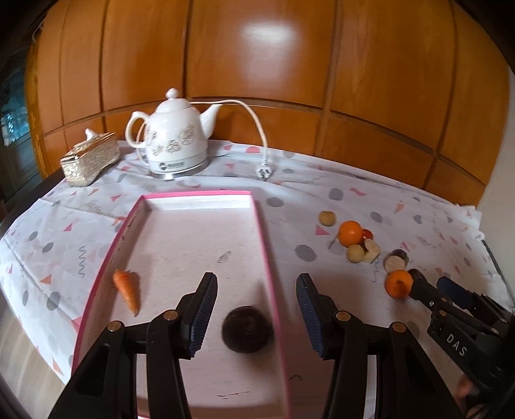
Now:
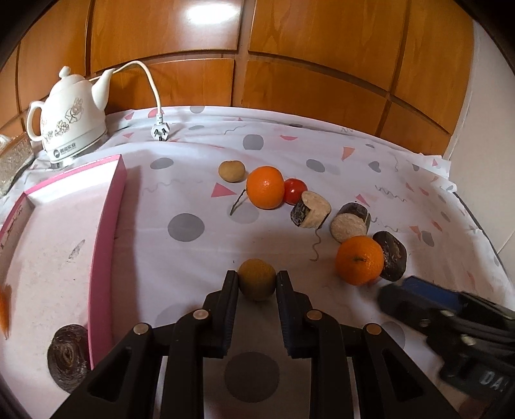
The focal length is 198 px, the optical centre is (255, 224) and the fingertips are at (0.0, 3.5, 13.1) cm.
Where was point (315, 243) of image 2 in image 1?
[375, 272]
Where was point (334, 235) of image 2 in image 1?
[385, 268]
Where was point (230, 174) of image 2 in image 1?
[327, 221]
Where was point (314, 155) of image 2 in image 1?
[376, 208]
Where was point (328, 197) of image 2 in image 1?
[381, 243]
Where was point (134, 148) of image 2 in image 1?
[249, 184]
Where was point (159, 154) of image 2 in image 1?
[270, 194]
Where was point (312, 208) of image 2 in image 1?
[369, 250]
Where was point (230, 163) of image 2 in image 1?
[327, 213]
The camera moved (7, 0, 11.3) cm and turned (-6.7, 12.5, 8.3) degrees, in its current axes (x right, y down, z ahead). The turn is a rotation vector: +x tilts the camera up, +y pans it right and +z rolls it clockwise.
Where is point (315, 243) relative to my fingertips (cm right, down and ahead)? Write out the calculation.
In image 1: (375, 272)
Lens distortion: too large to triangulate
Depth by eye ≈ 16.9 cm
Right of the camera ≈ 5.3 cm
Down from the camera ≈ 1.7 cm
Offset = (right, down, depth) − fingertips = (5.3, 1.7, 16.9) − (0.0, 3.5, 13.1) = (5.3, -1.8, 3.8) cm
Between the fingers? no
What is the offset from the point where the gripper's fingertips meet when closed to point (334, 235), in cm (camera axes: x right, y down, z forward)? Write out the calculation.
In image 1: (385, 268)
Lens distortion: too large to triangulate
Depth by eye ≈ 17.6 cm
Right of the camera ≈ 7.4 cm
Down from the camera ≈ 1.0 cm
Offset = (right, down, depth) − fingertips = (7.4, 1.0, 17.6) − (0.0, 3.5, 13.1) = (7.4, -2.5, 4.5) cm
Between the fingers? no
